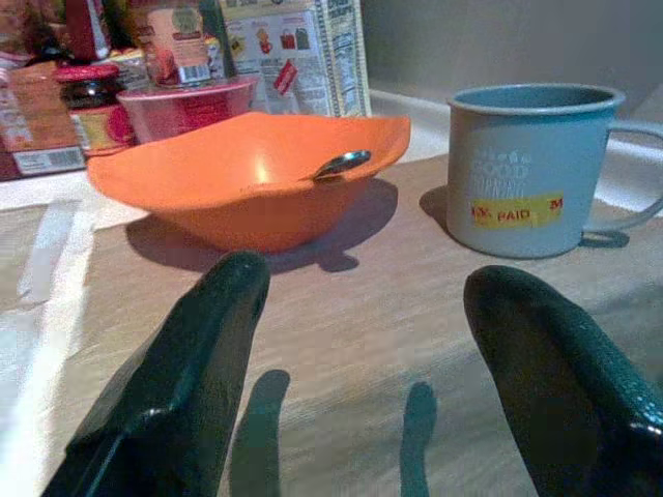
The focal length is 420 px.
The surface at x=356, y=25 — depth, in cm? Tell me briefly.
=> Seen from the camera, the surface at x=356, y=25 lies at a depth of 45.3 centimetres.
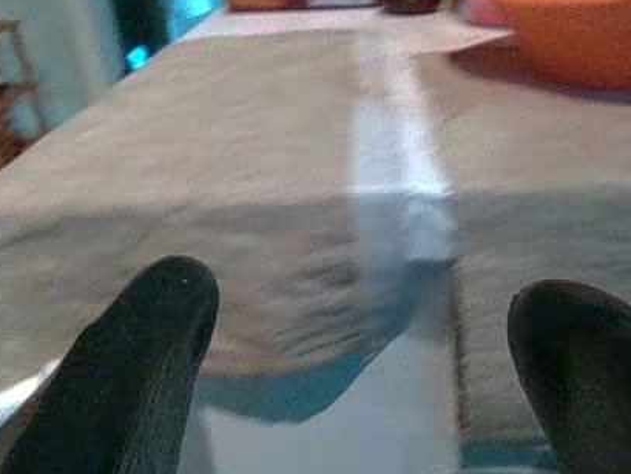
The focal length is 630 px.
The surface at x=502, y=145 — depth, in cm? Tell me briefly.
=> Seen from the camera, the surface at x=502, y=145 lies at a depth of 28.9 centimetres.
